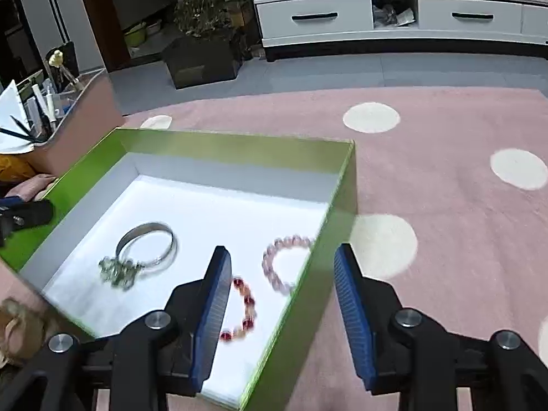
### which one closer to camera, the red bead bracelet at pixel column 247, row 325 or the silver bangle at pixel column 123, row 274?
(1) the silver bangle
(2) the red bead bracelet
2

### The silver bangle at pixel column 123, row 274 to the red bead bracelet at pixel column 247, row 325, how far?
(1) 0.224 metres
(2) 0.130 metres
2

